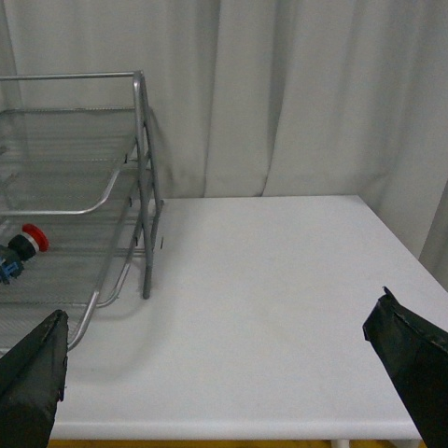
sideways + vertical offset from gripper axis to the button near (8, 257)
Left: 18.0 cm; down: 14.8 cm

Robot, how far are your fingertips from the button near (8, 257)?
33.5 cm

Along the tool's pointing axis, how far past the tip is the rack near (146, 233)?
35.3 cm

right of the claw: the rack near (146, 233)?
No

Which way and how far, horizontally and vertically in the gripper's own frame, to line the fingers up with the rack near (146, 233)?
Left: 4.7 cm; down: 18.7 cm

